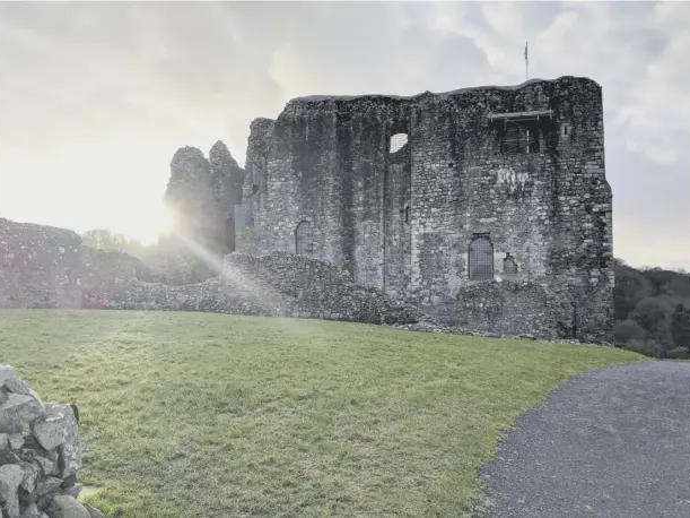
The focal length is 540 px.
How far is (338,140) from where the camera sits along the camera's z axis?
95.8ft

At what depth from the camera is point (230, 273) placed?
891 inches

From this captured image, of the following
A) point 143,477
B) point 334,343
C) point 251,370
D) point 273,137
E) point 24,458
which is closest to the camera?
point 24,458

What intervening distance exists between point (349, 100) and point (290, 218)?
23.6 ft

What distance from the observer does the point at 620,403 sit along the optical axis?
11788 millimetres

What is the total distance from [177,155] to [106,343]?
74.5 feet

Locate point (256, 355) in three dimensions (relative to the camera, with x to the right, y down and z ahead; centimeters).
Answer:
(-203, 223, 1246)

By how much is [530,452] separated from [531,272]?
17495 millimetres

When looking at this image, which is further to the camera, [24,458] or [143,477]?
[143,477]

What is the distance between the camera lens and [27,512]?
15.6 feet

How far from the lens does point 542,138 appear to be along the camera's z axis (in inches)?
997

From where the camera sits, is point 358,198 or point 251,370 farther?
point 358,198

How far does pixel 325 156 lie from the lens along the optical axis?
96.2 ft

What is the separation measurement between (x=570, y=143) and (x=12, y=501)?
25.2 metres

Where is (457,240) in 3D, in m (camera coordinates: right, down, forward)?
(5.45, -0.90, 26.10)

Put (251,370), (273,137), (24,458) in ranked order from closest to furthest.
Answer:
(24,458) → (251,370) → (273,137)

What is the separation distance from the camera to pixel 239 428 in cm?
808

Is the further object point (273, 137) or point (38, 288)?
point (273, 137)

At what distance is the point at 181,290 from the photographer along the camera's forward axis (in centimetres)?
2234

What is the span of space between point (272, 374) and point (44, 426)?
5974mm

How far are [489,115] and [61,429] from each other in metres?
24.4

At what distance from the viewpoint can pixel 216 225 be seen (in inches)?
1341

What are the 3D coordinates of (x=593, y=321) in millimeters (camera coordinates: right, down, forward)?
(10839, 2733, 23590)
